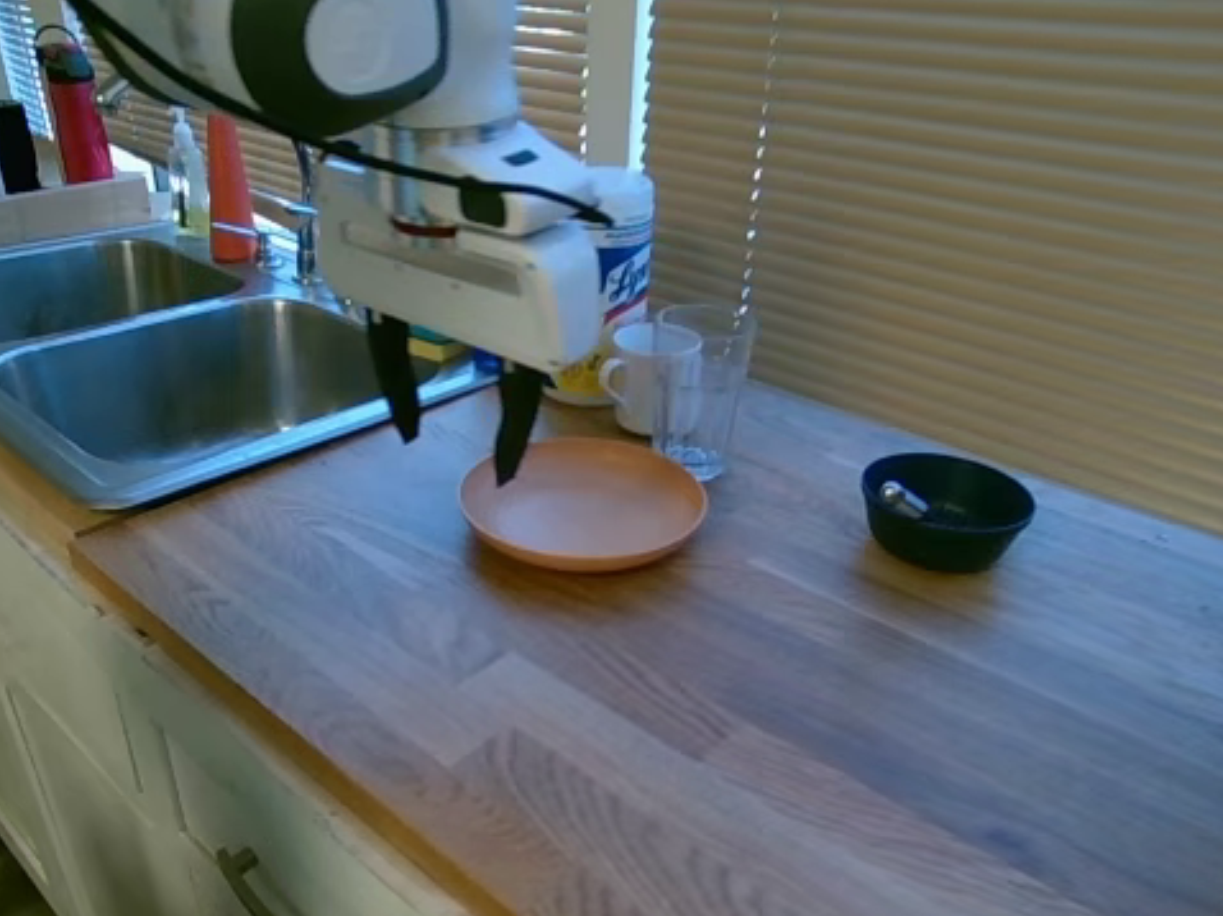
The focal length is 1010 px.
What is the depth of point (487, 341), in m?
0.573
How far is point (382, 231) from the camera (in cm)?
59.1
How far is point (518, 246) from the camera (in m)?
0.515
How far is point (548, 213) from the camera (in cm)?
50.8
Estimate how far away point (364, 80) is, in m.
0.439
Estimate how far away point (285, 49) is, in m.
0.415
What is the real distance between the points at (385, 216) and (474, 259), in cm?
6.7
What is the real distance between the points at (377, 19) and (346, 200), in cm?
17.0
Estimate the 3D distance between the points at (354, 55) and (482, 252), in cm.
13.1
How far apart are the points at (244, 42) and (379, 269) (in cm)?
19.7
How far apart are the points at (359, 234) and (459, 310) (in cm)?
8.6
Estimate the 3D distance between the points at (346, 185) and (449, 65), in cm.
14.0
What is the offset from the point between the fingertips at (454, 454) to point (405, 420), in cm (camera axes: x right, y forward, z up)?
-3.4, 1.1, 2.4
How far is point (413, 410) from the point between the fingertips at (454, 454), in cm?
4.4
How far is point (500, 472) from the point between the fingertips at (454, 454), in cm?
5.0
